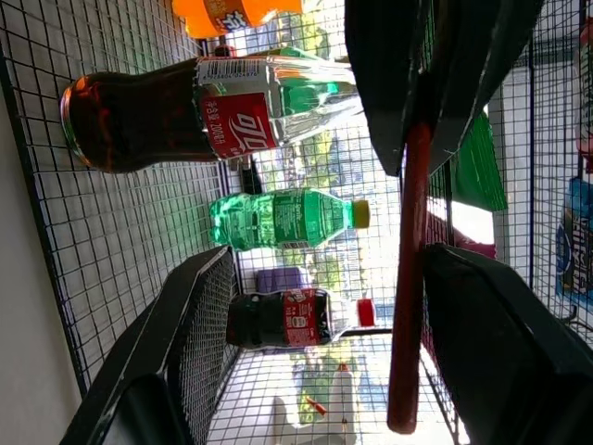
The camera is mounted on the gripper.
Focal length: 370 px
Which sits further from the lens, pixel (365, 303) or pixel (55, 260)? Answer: pixel (365, 303)
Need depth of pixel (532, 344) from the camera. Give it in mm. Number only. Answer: 58
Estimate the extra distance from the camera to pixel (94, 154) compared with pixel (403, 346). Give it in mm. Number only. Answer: 117
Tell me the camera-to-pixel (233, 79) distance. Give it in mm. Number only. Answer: 183
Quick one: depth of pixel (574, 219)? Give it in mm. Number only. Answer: 358
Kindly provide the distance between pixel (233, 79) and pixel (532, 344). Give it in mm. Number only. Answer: 169
